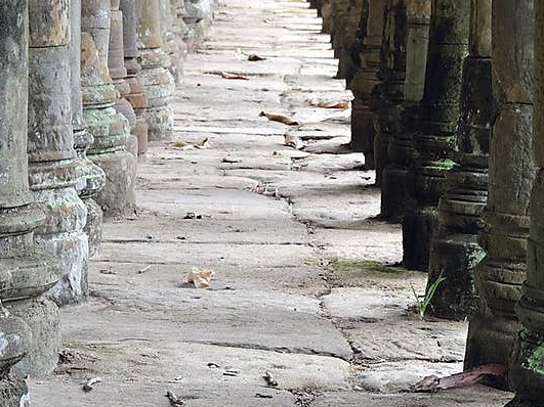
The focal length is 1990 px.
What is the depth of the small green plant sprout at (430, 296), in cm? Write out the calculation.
Endpoints: (442, 273), (414, 315)
Actual size ≈ 25.1 cm
Apparent size = √((442 - 414)² + (315 - 273)²) = 50 px
Depth = focal length · actual size / apparent size = 1990 · 25.1 / 50 = 999.0 cm
